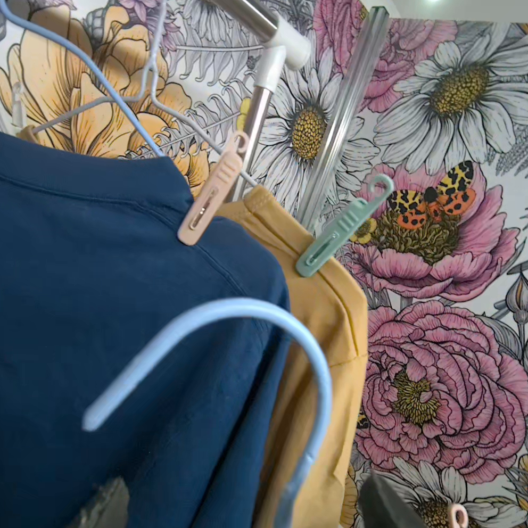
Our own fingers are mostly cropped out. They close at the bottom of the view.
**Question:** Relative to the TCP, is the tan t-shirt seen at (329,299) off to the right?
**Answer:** yes

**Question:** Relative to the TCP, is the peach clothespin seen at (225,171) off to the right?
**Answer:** no

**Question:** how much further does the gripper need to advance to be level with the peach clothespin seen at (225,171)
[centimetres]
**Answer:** 15.7 cm

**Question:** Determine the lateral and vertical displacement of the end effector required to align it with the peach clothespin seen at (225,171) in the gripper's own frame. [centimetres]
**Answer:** left by 1.4 cm / up by 5.5 cm

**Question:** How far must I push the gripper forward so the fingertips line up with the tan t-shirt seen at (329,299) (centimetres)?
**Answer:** 15.5 cm

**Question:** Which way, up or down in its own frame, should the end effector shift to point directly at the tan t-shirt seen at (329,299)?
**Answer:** down

